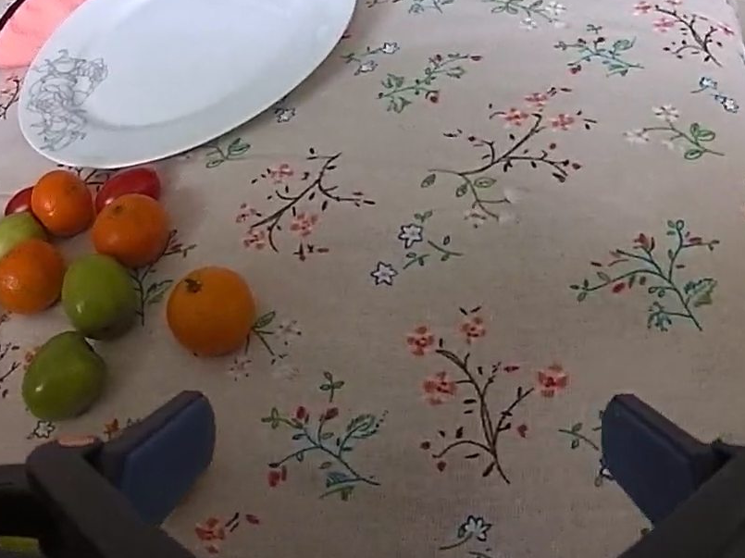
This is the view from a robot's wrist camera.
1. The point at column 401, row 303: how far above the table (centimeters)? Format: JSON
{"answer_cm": 0.0}
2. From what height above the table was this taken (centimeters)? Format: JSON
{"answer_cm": 20.0}
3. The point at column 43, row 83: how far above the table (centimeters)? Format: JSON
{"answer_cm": 1.6}
